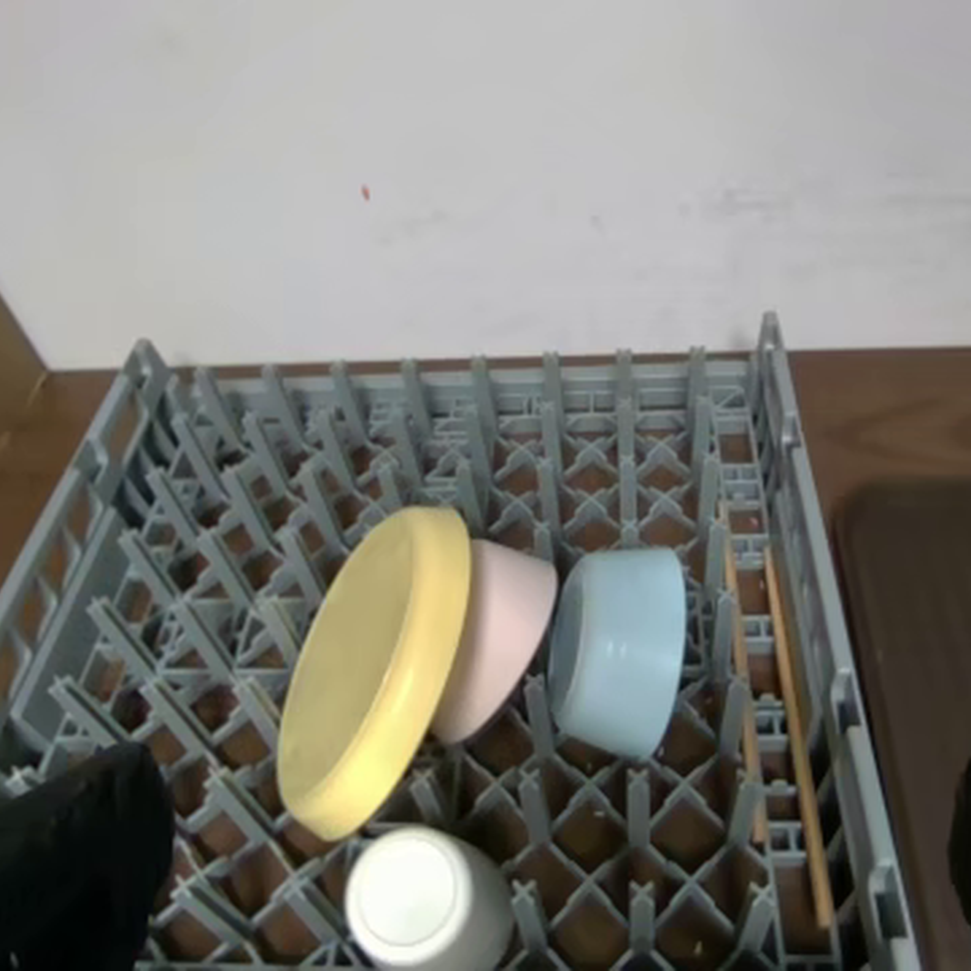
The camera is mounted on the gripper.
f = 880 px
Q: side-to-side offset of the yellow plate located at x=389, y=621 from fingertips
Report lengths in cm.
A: left by 7.8 cm
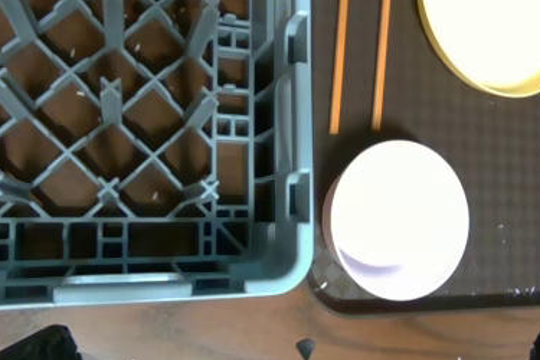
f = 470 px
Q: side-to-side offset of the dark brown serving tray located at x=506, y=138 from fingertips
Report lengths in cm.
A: right by 20.2 cm
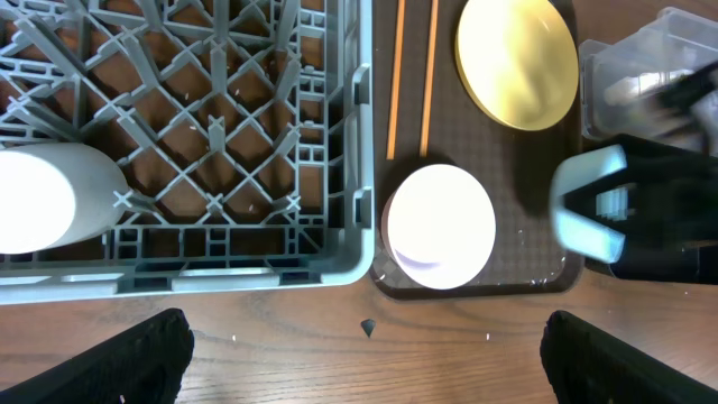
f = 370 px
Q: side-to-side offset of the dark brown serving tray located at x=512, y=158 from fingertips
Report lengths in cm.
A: right by 18.3 cm
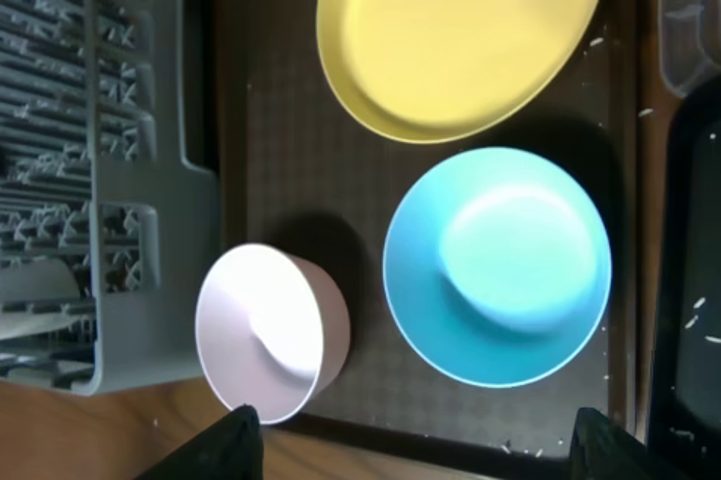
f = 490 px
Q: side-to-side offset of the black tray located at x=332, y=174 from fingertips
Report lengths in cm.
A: left by 5.7 cm
